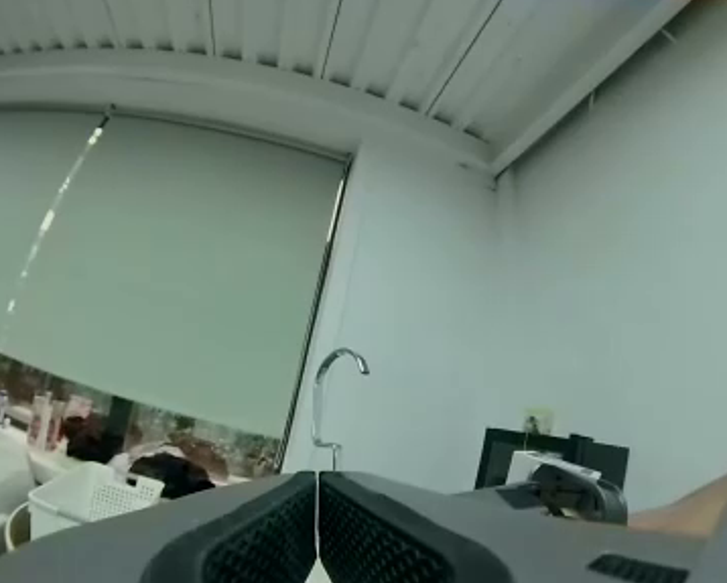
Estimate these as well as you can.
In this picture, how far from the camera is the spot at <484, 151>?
The estimated depth of the spot at <484, 151> from the camera is 2105 millimetres.

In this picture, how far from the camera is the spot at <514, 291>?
The estimated depth of the spot at <514, 291> from the camera is 1809 millimetres.

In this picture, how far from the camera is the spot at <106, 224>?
The estimated depth of the spot at <106, 224> from the camera is 1433 millimetres.

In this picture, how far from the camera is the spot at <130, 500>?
The estimated depth of the spot at <130, 500> from the camera is 638 millimetres.

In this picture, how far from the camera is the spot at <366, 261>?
The estimated depth of the spot at <366, 261> from the camera is 1661 millimetres.

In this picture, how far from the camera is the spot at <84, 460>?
The estimated depth of the spot at <84, 460> from the camera is 966 millimetres.

